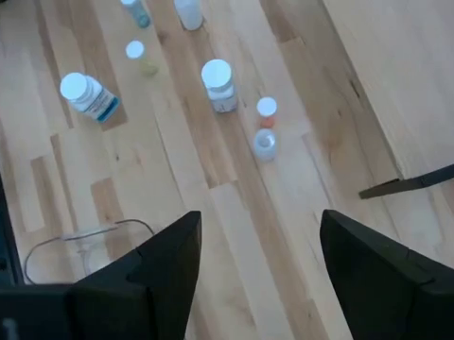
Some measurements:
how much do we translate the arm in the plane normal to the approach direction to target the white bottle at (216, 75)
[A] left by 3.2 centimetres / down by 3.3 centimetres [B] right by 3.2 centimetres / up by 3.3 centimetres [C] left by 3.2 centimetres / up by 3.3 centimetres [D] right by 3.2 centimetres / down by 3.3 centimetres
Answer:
[C] left by 3.2 centimetres / up by 3.3 centimetres
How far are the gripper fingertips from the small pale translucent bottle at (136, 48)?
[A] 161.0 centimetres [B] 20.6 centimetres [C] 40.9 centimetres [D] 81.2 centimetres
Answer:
[C] 40.9 centimetres
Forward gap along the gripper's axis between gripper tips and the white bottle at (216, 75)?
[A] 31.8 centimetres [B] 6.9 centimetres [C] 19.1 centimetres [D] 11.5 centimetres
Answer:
[A] 31.8 centimetres
